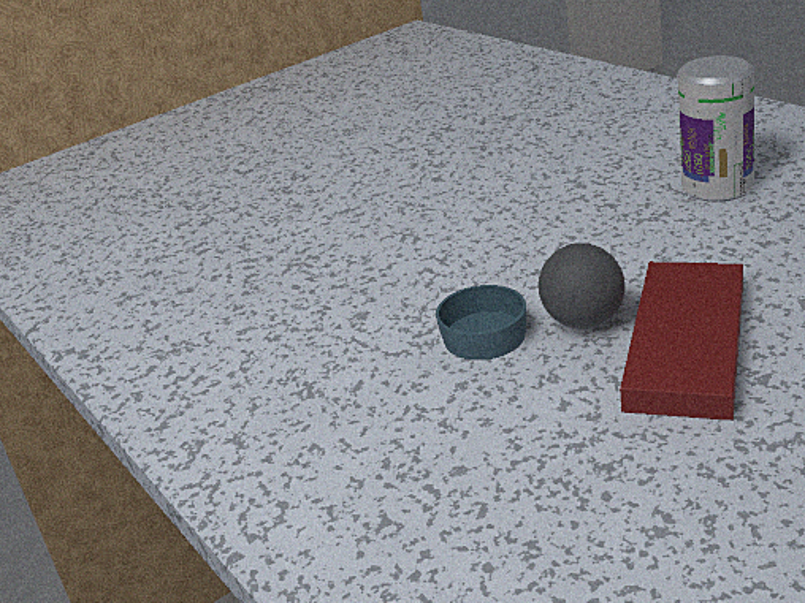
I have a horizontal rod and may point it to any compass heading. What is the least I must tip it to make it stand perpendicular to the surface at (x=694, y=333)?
Around 90 degrees
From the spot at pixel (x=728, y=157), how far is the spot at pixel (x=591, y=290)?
Around 0.248 m
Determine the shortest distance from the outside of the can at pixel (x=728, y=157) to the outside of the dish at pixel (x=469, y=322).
Around 0.240 m
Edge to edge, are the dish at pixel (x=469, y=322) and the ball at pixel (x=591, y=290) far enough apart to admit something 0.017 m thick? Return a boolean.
False
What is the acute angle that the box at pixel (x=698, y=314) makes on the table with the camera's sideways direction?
Around 72 degrees
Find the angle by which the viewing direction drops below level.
Around 31 degrees
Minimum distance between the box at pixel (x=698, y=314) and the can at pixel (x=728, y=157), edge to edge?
Around 0.142 m
